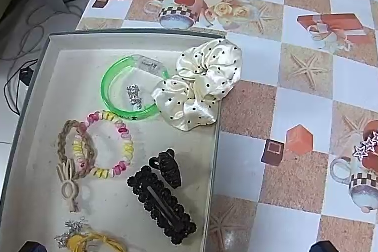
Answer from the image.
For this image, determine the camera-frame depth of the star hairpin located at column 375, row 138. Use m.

It's roughly 0.285 m from the lens.

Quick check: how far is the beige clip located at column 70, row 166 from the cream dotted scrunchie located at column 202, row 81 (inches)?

My estimate is 6.3 in.

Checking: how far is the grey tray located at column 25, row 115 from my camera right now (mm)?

Looks like 309 mm.

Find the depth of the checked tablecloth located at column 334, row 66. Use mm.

About 321 mm.

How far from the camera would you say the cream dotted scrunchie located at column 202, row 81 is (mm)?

273 mm.

